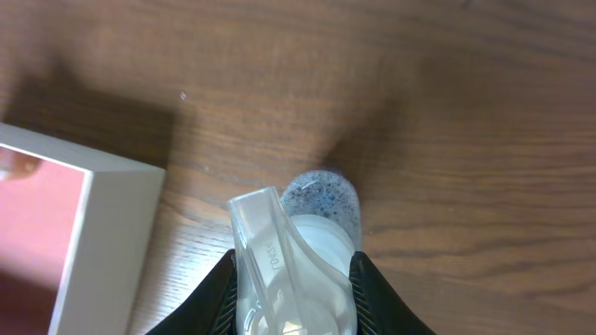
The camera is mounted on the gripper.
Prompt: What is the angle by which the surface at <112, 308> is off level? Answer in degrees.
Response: 88

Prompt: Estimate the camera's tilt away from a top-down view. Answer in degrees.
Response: 6

